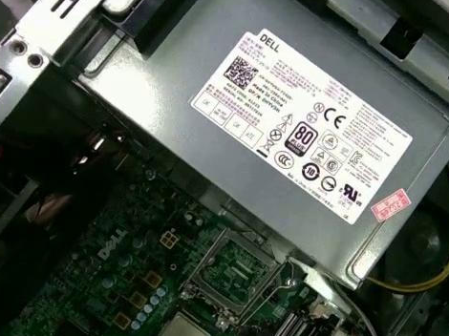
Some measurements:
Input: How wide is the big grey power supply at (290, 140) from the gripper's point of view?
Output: About 8.1 cm
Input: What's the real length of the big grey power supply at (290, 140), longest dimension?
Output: About 11.7 cm
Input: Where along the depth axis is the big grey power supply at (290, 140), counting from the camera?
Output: About 14.7 cm
